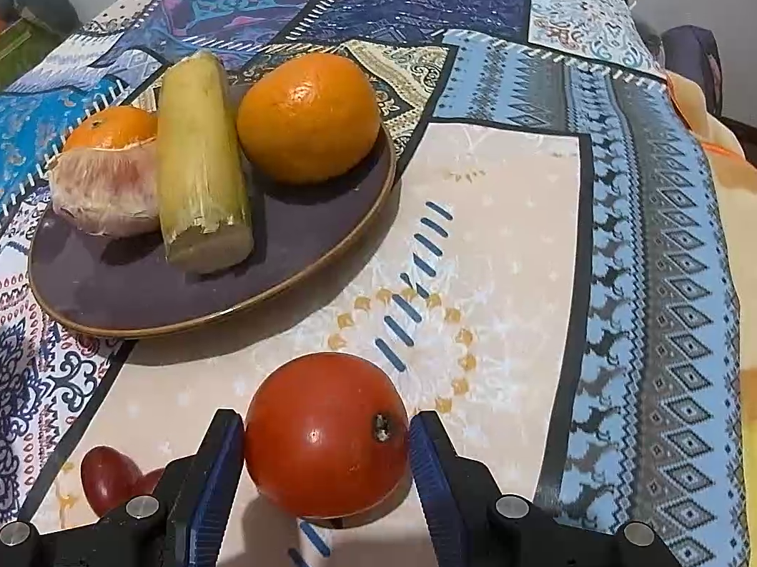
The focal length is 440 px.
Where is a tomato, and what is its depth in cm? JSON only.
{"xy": [326, 422], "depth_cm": 10.6}
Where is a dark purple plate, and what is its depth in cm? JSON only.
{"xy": [104, 286], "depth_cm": 18.5}
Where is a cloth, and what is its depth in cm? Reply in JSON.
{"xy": [564, 283], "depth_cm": 15.8}
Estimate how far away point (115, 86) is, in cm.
30.0
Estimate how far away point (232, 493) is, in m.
0.101
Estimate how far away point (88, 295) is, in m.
0.179
